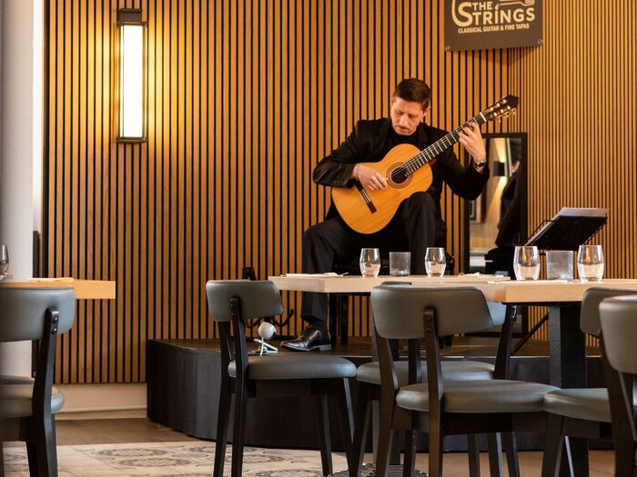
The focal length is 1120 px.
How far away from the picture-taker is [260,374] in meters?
4.24

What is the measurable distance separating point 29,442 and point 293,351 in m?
2.42

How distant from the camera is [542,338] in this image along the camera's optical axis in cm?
709

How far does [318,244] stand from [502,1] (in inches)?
98.2

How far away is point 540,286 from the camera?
323 centimetres

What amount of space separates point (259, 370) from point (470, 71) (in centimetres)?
370

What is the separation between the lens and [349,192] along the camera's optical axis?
18.7 ft

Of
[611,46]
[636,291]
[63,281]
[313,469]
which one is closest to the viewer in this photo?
[636,291]

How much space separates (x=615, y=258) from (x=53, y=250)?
3.41 metres

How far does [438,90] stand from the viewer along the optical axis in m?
7.32

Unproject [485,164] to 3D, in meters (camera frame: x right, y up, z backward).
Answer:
(0.83, 0.37, -5.56)

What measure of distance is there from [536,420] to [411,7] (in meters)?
4.66

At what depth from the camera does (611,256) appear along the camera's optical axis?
21.5 feet

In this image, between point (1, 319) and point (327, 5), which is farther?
point (327, 5)

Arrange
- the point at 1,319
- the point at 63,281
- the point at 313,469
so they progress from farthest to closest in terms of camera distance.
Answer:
the point at 313,469
the point at 63,281
the point at 1,319

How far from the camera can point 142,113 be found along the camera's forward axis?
707 cm

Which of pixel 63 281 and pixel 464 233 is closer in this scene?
pixel 63 281

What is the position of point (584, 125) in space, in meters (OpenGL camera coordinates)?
(1.60, 0.68, -6.70)

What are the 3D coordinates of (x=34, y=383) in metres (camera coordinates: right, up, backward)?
(-0.79, -0.41, -3.17)

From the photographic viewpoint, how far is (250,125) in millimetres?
7254

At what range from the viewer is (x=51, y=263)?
7.00m

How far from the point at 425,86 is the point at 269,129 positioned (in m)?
1.90

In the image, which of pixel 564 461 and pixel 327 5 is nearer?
pixel 564 461
